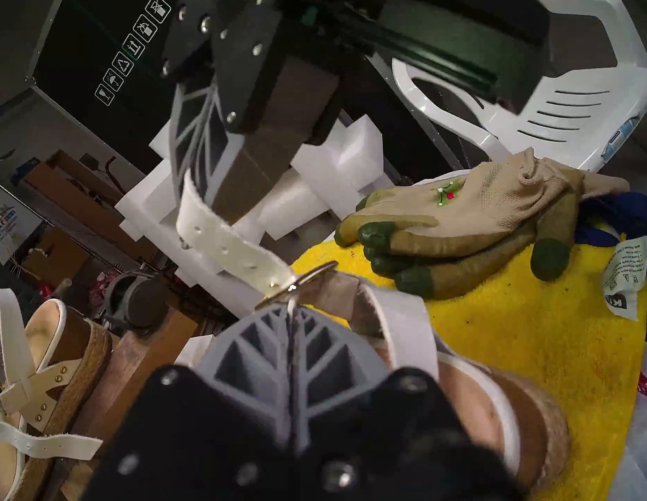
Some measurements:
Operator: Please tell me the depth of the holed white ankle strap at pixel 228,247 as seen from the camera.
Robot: roughly 0.114m
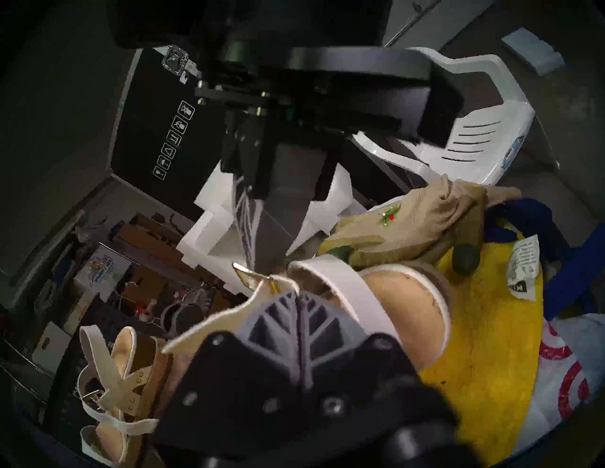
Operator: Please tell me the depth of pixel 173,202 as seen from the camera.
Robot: roughly 1.338m
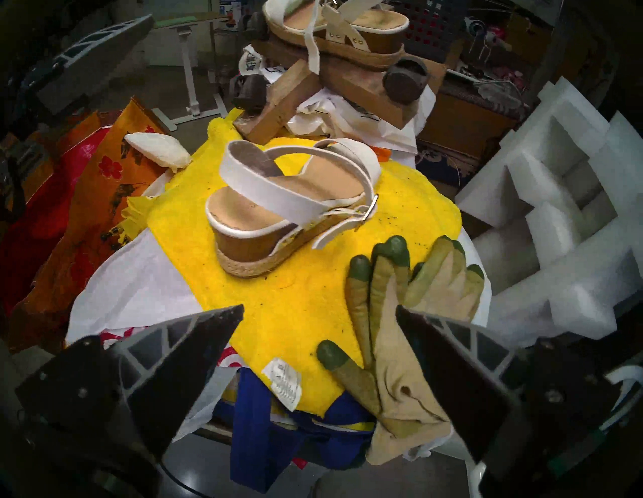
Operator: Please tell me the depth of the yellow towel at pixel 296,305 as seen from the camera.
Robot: roughly 0.223m
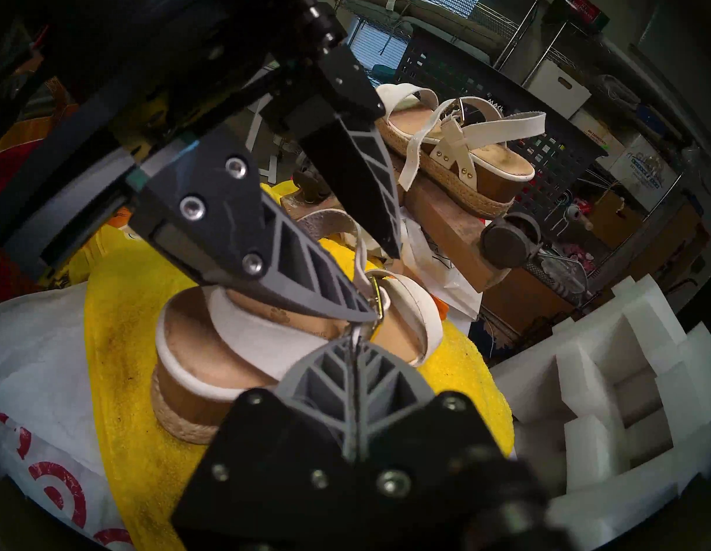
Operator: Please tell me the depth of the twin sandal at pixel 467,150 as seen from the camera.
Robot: roughly 0.258m
